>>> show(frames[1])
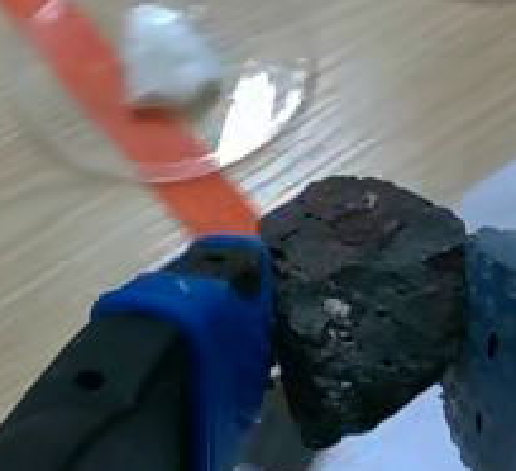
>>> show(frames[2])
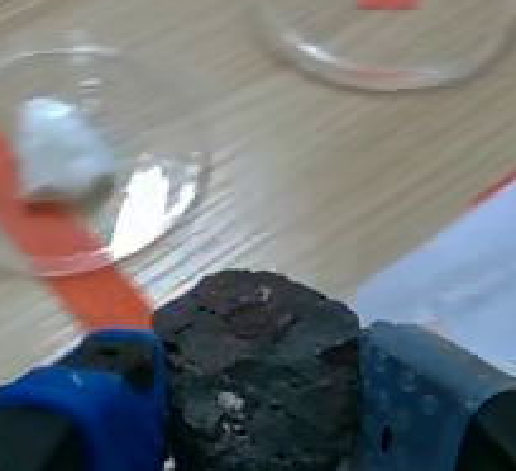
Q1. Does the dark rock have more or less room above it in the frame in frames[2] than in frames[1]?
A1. more

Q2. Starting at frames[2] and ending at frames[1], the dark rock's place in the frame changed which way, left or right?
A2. right

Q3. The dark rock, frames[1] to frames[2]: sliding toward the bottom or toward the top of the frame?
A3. toward the bottom

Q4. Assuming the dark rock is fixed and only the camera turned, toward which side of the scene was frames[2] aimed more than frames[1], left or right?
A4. right

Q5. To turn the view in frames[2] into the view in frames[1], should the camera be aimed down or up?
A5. down

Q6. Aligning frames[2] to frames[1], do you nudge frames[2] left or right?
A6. right

